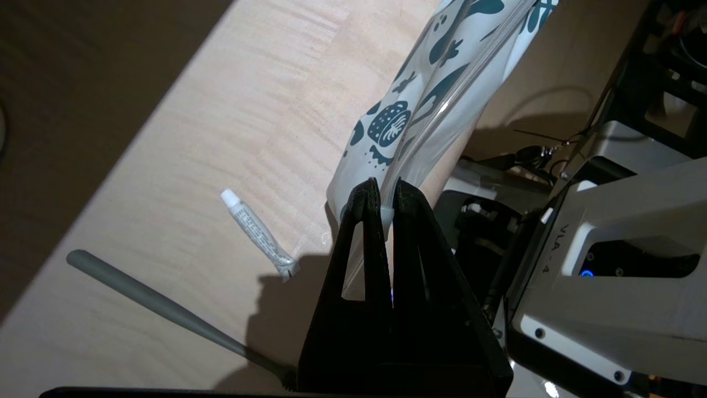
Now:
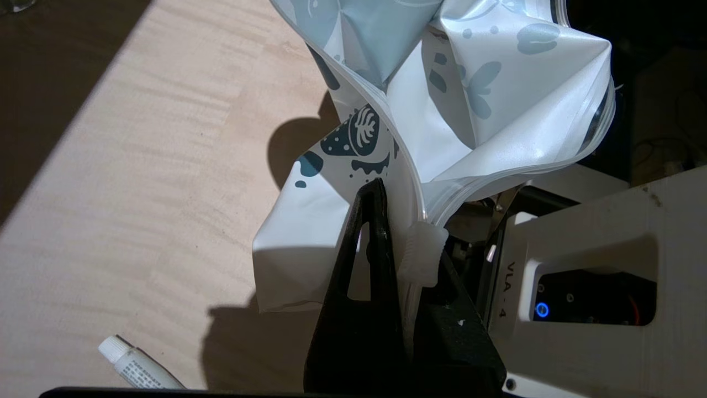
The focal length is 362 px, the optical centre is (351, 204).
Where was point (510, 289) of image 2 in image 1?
[558, 249]
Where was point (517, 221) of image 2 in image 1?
[579, 188]
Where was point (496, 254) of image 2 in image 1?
[552, 216]
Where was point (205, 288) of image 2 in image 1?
[299, 170]
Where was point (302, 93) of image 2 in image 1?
[400, 25]
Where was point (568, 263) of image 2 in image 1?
[623, 229]
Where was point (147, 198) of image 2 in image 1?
[264, 93]
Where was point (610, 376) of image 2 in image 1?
[636, 320]
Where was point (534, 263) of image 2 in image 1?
[588, 226]
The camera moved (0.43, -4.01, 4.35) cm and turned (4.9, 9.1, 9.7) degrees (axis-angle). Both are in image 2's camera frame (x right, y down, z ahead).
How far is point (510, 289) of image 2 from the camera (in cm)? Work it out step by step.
Match in image 1: (558, 249)
Lens distortion: small
Corrected for the turn = (558, 249) rotated by (-4.9, -9.1, -9.7) degrees = (496, 247)
Parallax in y = 247 - 289 = -42 px
Pixels from centre = 247 - 204 = 43 px
Depth = (focal length · move down - pixels from centre · move ahead) / parallax = (362 · (-4.01) - 43 · 4.35) / (-42) = (-1451.62 - 187.05) / (-42) = -1638.67 / (-42) = 39.0 cm
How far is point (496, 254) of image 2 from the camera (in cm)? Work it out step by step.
Match in image 1: (552, 216)
Lens distortion: small
Corrected for the turn = (552, 216) rotated by (-4.9, -9.1, -9.7) degrees = (485, 218)
Parallax in y = 218 - 254 = -36 px
Pixels from centre = 218 - 204 = 14 px
Depth = (focal length · move down - pixels from centre · move ahead) / parallax = (362 · (-4.01) - 14 · 4.35) / (-36) = (-1451.62 - 60.9) / (-36) = -1512.52 / (-36) = 42.0 cm
